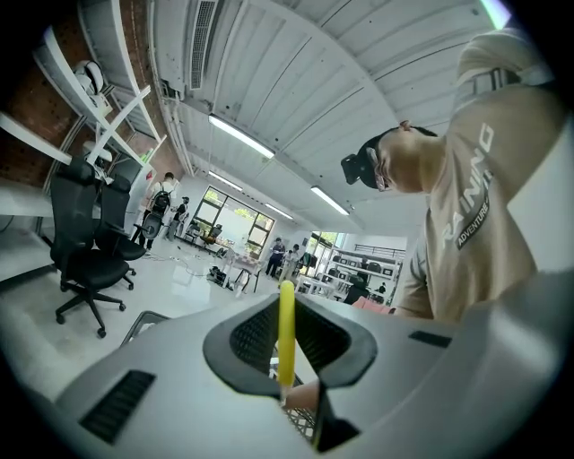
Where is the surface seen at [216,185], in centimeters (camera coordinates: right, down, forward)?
(-279.4, -174.7, 497.1)

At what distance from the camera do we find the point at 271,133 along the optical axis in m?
2.094

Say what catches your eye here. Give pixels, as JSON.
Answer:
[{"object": "brush", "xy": [285, 333]}]

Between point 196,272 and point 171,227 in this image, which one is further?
point 171,227

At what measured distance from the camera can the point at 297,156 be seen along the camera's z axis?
245.6 cm

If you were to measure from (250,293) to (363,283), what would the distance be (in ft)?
8.672

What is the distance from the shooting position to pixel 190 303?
1523 millimetres

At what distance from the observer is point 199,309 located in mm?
1499

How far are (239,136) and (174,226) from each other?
3911mm

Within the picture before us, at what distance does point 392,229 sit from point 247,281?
4171mm

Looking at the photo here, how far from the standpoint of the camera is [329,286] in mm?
3291

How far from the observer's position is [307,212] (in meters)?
4.872

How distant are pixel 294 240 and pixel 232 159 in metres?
3.682

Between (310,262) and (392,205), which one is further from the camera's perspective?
(310,262)

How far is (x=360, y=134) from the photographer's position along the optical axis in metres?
1.494

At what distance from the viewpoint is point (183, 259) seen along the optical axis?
9.635 ft

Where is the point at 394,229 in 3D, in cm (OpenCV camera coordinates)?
(310.1, 4.1, 330.3)

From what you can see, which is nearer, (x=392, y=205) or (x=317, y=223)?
(x=392, y=205)
